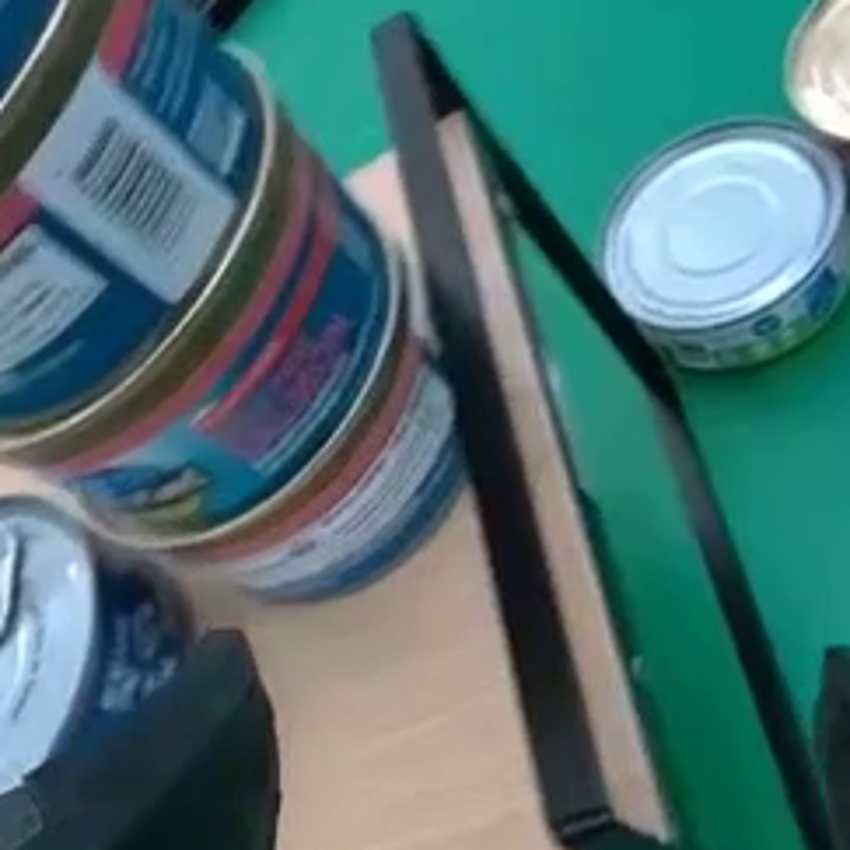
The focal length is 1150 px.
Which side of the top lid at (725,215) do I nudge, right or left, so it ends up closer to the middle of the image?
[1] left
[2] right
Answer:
[2]
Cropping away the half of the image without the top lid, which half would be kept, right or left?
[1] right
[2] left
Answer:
[1]
